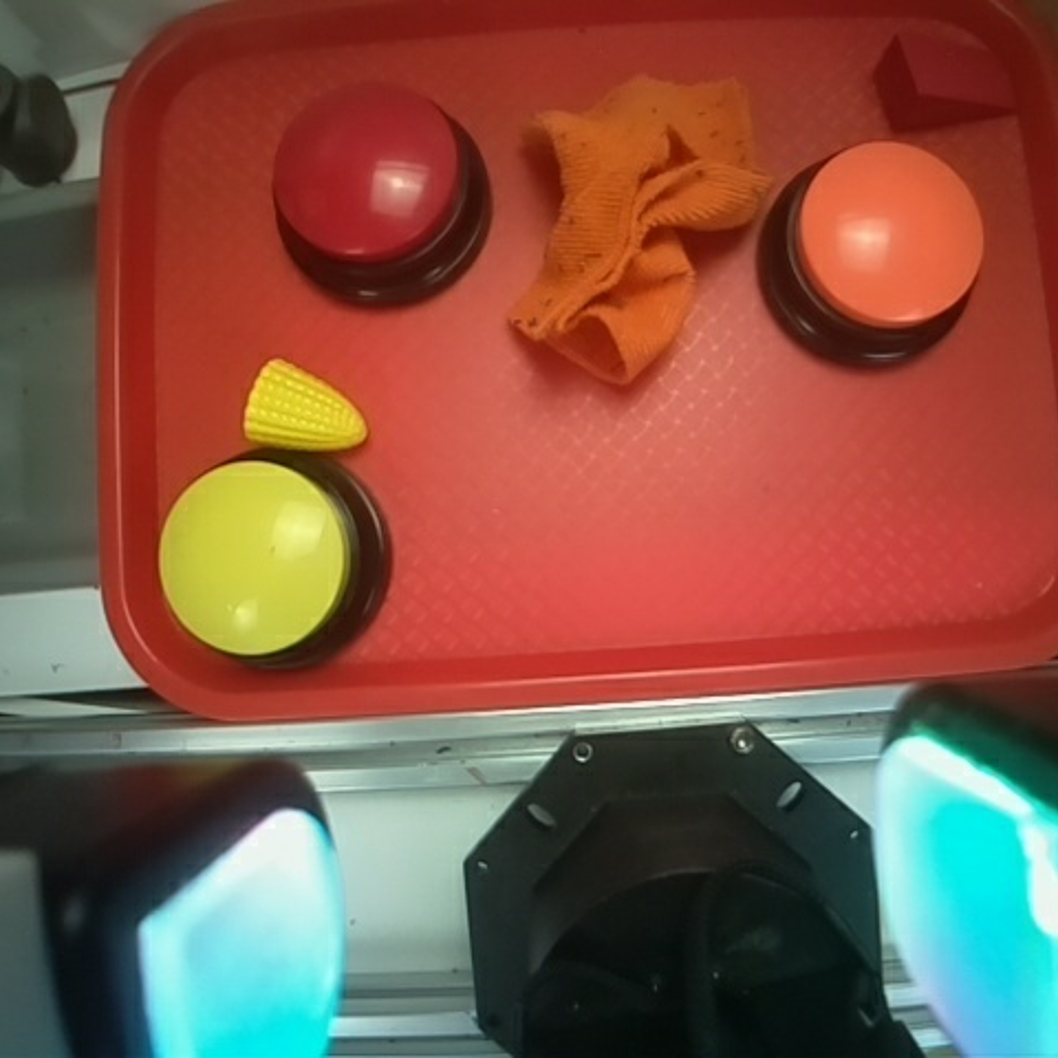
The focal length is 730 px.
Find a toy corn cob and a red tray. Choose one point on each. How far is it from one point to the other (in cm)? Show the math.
Toy corn cob: at (300, 411), depth ≈ 27.0 cm
Red tray: at (713, 554), depth ≈ 29.5 cm
Gap across the image ≈ 16.7 cm
Depth gap = 29.5 - 27.0 = 2.5 cm
Distance = √(gap across the image² + depth gap²) = √(16.7² + 2.5²) = 16.9 cm
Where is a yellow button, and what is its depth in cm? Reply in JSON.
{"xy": [256, 558], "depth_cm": 24.8}
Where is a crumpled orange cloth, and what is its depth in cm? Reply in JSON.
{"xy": [627, 208], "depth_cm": 23.4}
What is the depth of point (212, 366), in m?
0.292
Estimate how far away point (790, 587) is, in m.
0.295
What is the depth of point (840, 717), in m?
0.292
